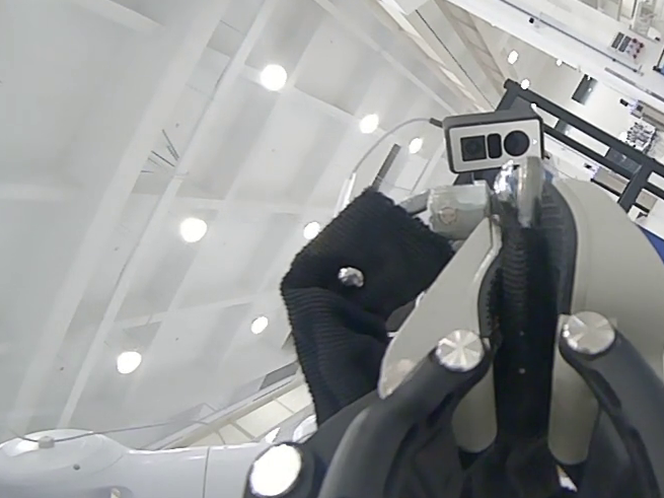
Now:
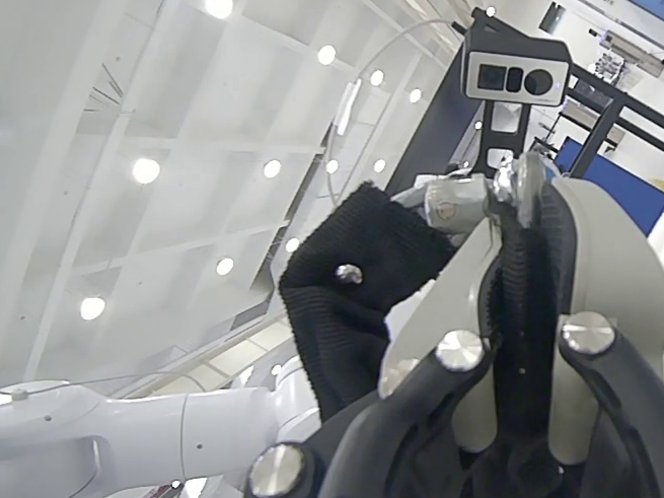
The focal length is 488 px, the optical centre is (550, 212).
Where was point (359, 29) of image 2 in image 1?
[401, 101]
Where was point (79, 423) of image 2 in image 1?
[103, 474]
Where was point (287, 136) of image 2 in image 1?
[327, 199]
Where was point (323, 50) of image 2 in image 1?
[366, 119]
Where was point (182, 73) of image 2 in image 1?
[235, 140]
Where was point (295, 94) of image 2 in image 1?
[338, 160]
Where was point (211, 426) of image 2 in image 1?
[227, 486]
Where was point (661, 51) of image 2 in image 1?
out of view
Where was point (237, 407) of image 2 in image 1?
hidden
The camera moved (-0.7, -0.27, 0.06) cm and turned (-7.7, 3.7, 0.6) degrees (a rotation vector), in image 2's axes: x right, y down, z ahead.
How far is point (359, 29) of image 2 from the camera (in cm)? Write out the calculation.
Match in image 1: (401, 101)
Lens distortion: small
Corrected for the turn = (401, 101) rotated by (7.7, -3.7, -0.6) degrees = (357, 28)
Disparity in x = 357 - 359 = -2 px, too small to triangulate
Depth ≈ 517.7 cm
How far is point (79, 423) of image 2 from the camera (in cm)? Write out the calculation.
Match in image 1: (103, 474)
Lens distortion: too large to triangulate
Depth ≈ 41.7 cm
